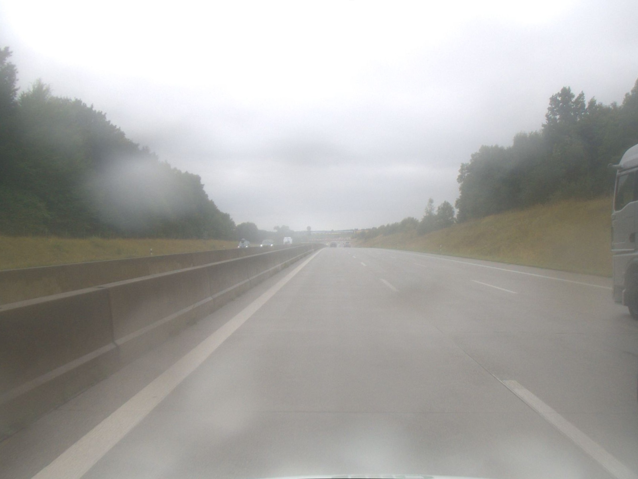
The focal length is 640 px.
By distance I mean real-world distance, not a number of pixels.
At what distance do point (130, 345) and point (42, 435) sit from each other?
8.99 ft

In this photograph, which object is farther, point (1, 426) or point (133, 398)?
point (133, 398)

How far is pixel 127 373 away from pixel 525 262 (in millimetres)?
36043

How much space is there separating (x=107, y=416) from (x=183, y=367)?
192 cm

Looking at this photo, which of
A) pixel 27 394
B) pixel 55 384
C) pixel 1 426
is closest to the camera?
pixel 1 426

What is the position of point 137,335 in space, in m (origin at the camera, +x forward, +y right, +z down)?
(8.34, -2.31, 1.17)

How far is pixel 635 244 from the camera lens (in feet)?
41.4

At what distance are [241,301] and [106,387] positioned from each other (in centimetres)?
826

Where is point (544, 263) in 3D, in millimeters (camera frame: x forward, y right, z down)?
(37291, 13262, 1327)

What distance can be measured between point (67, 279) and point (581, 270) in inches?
988

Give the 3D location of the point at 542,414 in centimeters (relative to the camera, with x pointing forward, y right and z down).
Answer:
(570, 201, 150)

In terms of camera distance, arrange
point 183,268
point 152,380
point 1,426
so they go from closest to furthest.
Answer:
point 1,426 < point 152,380 < point 183,268

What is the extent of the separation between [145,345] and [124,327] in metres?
0.58

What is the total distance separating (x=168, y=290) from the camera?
979 centimetres

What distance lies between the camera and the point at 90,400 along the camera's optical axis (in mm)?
6223

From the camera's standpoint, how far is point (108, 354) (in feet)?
23.6

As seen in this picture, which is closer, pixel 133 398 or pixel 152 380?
pixel 133 398

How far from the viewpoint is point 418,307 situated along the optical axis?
14.5m

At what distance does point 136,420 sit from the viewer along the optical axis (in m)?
5.54

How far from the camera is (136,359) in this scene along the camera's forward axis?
803 cm

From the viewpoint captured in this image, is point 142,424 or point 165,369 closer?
point 142,424

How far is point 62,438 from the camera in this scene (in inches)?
201

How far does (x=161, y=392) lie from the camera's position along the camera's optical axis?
21.1 ft
